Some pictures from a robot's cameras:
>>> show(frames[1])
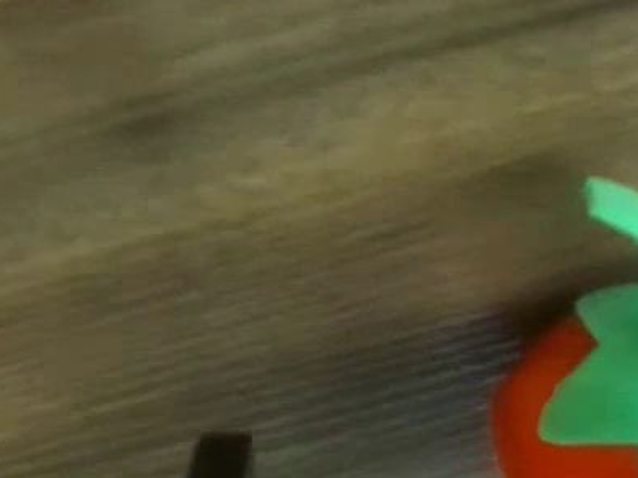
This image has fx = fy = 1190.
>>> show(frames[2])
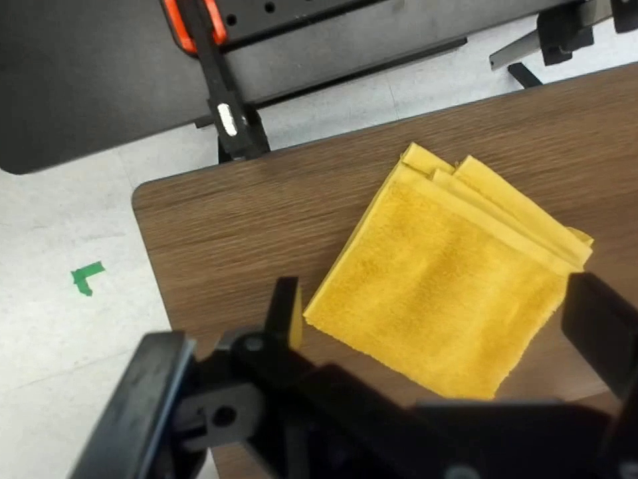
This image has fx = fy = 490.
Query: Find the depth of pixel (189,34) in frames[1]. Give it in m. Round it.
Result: 0.15 m.
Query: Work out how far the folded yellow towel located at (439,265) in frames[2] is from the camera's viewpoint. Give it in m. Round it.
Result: 0.41 m.
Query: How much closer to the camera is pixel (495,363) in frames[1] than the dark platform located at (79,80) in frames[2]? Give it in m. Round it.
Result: 0.14 m.
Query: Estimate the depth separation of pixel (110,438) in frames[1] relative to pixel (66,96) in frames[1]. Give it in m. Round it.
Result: 0.04 m.
